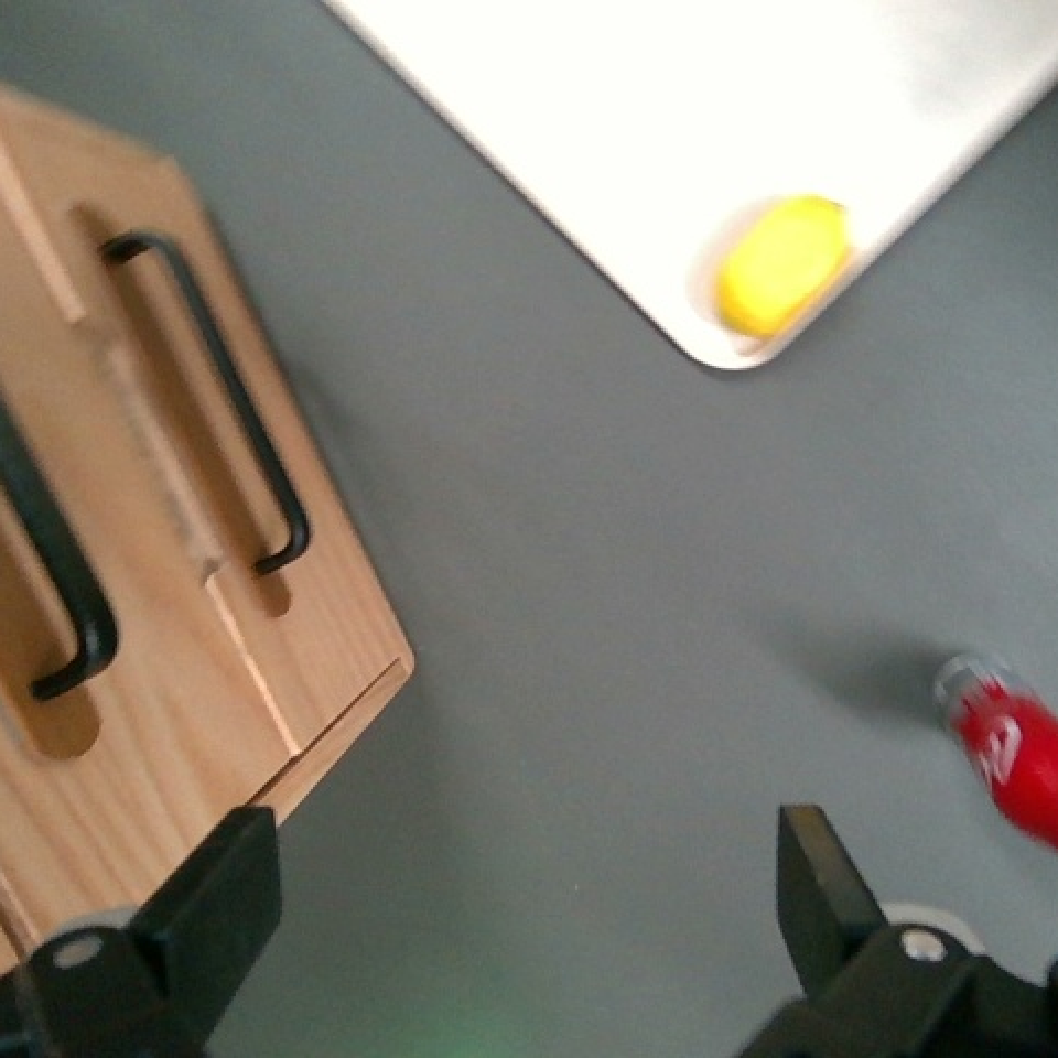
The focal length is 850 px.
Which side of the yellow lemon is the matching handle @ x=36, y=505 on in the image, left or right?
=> Left.
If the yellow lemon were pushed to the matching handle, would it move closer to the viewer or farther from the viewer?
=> Closer.
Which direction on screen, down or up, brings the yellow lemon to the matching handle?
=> Down.
